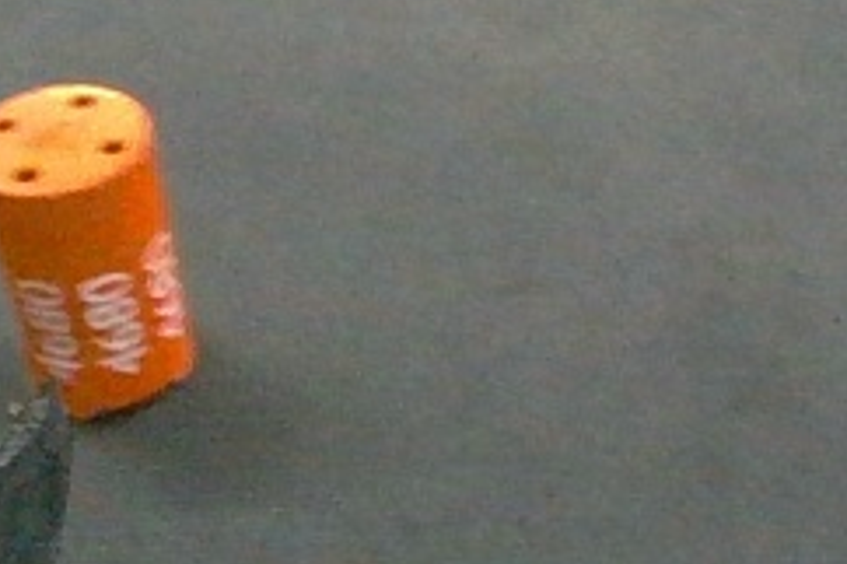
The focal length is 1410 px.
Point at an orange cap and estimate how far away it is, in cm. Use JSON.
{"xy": [64, 169], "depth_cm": 33.3}
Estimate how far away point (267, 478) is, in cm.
35.7
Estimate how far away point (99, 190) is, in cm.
33.1
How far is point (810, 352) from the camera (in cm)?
39.3
